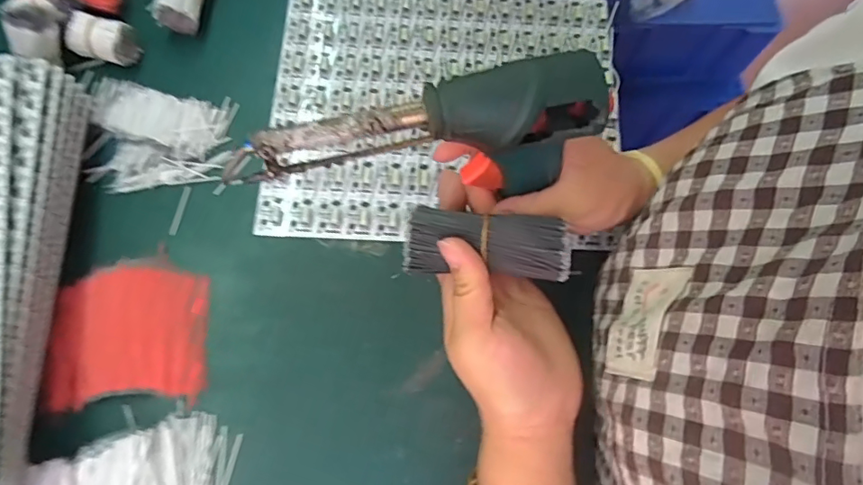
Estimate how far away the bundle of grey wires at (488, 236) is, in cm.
28.3
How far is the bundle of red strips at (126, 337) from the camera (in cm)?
36.7
